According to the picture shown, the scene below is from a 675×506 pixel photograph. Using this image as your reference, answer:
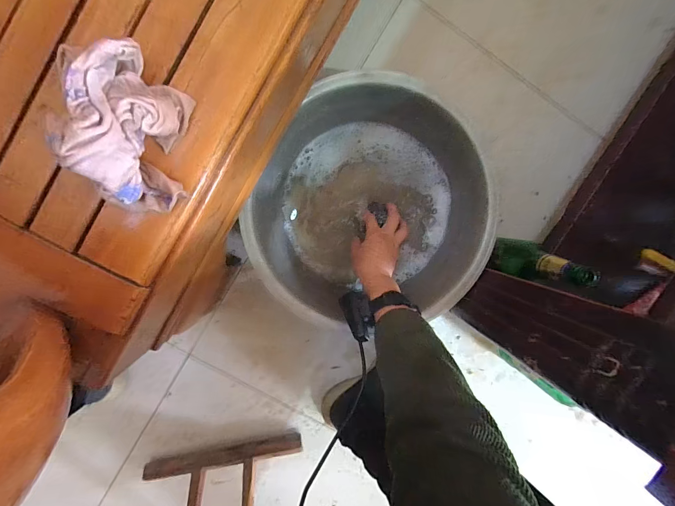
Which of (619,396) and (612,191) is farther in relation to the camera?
(612,191)

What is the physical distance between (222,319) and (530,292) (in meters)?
0.544

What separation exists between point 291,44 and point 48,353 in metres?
0.301

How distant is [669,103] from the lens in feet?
1.691

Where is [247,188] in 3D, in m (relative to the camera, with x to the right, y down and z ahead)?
(-0.113, -0.081, 0.399)

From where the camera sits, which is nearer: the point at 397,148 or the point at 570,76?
the point at 397,148

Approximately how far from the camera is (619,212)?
54.3 centimetres

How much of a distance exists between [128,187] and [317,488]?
73.8cm

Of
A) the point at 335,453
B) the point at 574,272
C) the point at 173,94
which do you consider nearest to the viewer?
the point at 173,94

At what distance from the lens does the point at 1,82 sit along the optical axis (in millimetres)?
250

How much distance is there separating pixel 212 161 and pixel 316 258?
364 mm

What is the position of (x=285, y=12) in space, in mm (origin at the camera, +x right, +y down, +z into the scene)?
(-42, -193, 255)

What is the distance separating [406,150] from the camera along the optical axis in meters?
0.587

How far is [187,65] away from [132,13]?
5.2 cm

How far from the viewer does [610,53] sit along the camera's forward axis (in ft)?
2.099

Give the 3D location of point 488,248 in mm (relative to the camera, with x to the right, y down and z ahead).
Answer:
(250, -7, 528)

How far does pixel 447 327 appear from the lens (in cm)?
69.2

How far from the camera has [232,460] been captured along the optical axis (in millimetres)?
647

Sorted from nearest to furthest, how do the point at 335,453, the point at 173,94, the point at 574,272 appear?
the point at 173,94 → the point at 574,272 → the point at 335,453

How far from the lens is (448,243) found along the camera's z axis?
58.3 cm

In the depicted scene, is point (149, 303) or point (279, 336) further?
point (279, 336)

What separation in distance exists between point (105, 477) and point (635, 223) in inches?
44.10

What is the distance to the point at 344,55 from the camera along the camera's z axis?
0.588 meters
